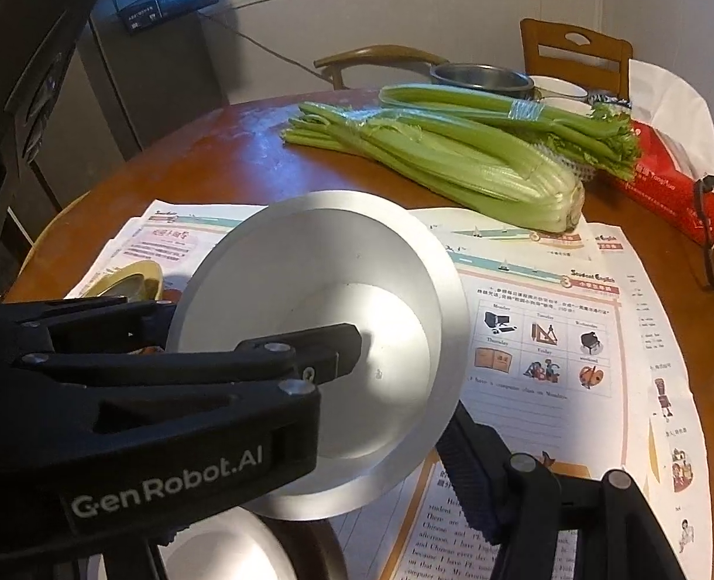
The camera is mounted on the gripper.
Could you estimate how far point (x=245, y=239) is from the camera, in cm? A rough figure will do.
13
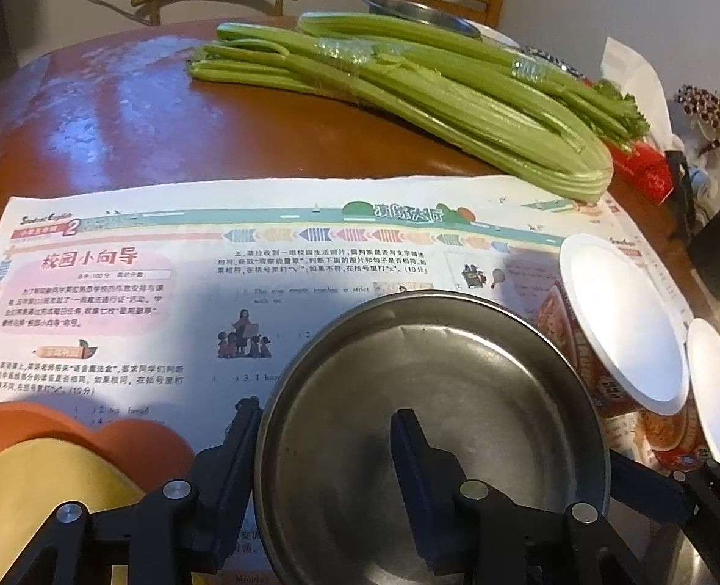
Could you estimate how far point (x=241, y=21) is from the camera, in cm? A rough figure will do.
44
